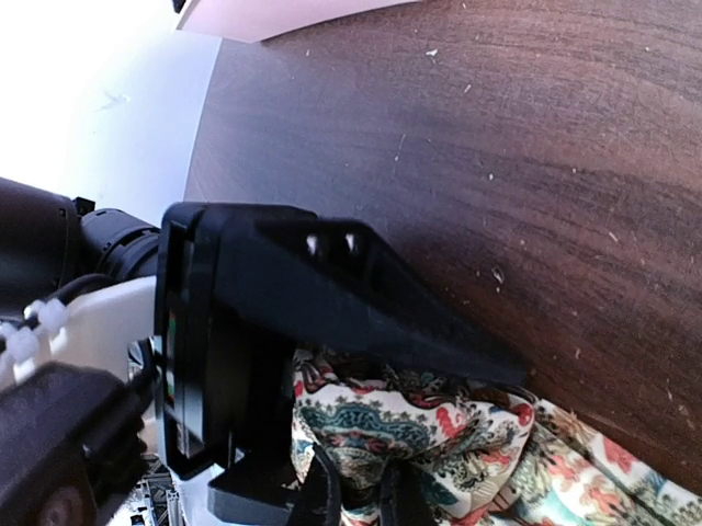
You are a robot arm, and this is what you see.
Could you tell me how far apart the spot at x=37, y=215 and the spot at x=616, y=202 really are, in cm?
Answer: The estimated distance from the spot at x=616, y=202 to the spot at x=37, y=215 is 18.4 cm.
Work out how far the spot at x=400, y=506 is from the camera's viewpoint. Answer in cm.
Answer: From where the picture was taken, the spot at x=400, y=506 is about 6.2 cm away.
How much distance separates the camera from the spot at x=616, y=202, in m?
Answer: Looking through the camera, the spot at x=616, y=202 is about 0.074 m away.
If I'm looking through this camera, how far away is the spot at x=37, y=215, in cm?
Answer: The distance from the camera to the spot at x=37, y=215 is 10.3 cm.
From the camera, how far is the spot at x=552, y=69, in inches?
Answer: The camera is separated from the spot at x=552, y=69 by 3.4 in.
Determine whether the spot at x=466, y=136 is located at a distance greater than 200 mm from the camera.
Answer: no
